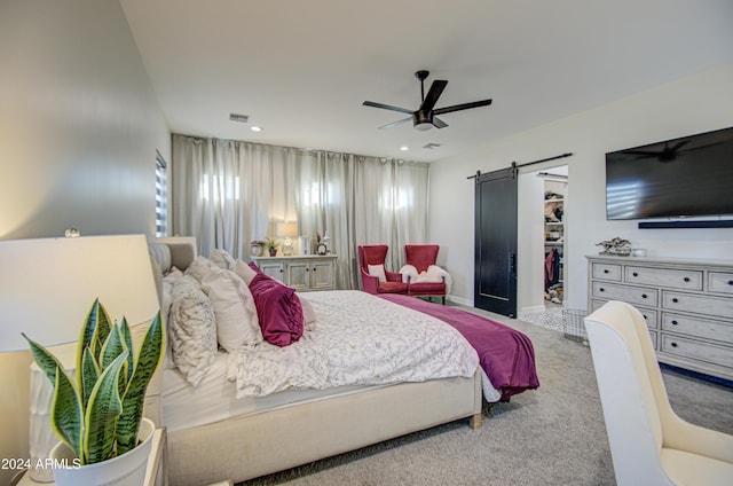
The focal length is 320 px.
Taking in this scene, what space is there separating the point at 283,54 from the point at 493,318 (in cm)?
429

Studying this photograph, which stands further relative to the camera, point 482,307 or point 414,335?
point 482,307

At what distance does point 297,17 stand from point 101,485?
8.36 ft

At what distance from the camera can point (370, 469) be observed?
5.60 ft

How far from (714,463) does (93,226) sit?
2714 mm

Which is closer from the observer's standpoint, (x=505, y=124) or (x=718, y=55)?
(x=718, y=55)

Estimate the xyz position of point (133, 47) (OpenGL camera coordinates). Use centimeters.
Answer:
(-172, 144, -235)

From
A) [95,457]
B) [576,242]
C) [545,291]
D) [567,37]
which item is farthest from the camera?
[545,291]

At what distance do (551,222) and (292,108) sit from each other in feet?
18.1

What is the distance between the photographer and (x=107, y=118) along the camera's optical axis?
177 centimetres

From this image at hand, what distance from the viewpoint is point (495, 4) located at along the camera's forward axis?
6.70 ft

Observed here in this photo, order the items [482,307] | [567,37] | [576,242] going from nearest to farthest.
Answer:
[567,37]
[576,242]
[482,307]

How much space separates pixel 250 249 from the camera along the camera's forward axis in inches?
202

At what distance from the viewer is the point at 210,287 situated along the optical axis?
5.66ft

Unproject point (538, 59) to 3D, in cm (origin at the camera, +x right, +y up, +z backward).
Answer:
(144, 154, -267)

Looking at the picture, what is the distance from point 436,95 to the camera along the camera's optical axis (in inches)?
108

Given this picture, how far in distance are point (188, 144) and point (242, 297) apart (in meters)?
3.88

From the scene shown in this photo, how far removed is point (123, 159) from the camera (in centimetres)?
207

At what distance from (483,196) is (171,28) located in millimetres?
4538

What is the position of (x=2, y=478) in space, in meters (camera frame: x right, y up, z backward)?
(-1.02, -0.66, -0.89)

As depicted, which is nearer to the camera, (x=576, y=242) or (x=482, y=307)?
(x=576, y=242)

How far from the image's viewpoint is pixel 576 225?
3.95m

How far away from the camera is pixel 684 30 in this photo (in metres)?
2.31
